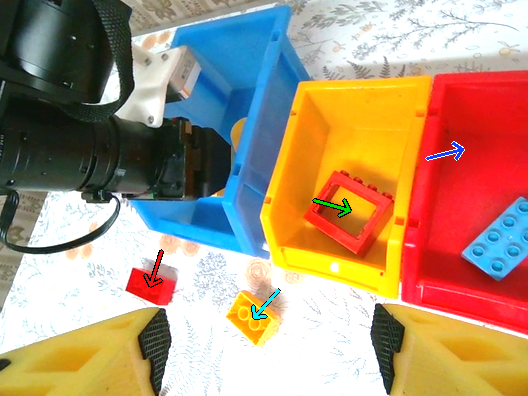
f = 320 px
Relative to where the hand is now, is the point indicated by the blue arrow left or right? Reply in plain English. To bring the tool in line with the point indicated by the blue arrow, nudge it right.
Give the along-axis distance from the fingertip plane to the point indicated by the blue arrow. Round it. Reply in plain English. The approach depth from the fingertips to the point indicated by the blue arrow is about 22 centimetres.
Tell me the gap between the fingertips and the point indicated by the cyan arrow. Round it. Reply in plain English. The point indicated by the cyan arrow is located 24 centimetres from the end effector's fingertips.
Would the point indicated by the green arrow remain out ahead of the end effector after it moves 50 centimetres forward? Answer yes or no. no
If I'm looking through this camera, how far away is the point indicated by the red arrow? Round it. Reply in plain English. The point indicated by the red arrow lies at roughly 40 centimetres from the camera.
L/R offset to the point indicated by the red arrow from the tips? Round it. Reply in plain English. Laterally, the point indicated by the red arrow lies away from the gripper tips by 14 centimetres left.
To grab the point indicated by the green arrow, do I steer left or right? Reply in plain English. Measured against the claw, the point indicated by the green arrow lies right.
